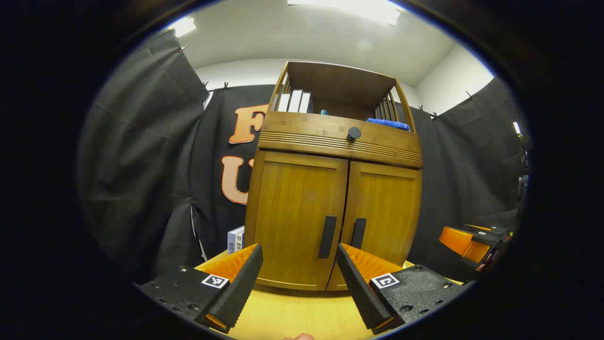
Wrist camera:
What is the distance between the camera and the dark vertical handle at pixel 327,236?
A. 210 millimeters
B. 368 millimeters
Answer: B
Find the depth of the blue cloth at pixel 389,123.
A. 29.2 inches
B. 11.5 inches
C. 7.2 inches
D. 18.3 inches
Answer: D
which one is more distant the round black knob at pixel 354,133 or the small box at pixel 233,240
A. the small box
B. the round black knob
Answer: A
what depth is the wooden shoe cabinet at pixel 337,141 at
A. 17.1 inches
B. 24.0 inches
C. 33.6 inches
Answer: A
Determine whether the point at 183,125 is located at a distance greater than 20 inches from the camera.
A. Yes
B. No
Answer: A
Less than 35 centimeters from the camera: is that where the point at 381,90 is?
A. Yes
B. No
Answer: B
